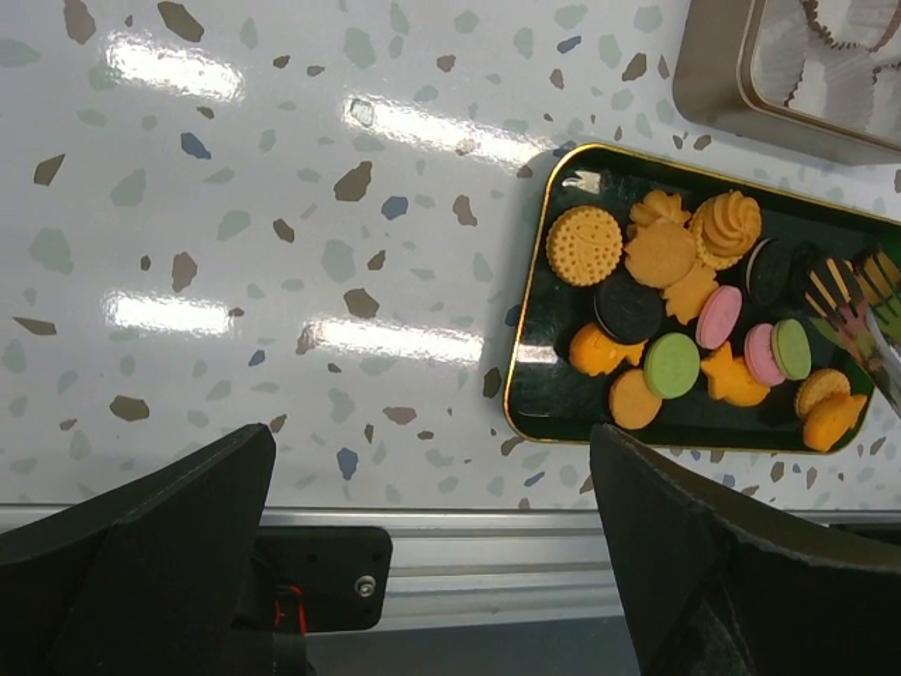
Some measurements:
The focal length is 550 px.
Moving straight along its axis, the tool tip reaches the level of the tray at (565,402) after 13.4 cm.
From the hand's current position, the tray at (565,402) is to the right.
